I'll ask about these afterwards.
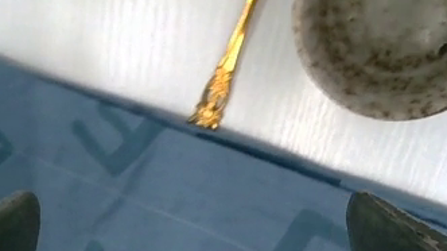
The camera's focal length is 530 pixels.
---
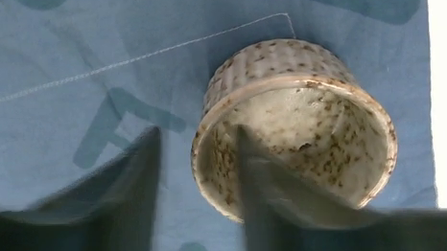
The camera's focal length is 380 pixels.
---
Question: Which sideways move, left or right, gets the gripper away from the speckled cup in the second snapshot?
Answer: Left.

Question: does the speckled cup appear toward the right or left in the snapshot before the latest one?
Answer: Right.

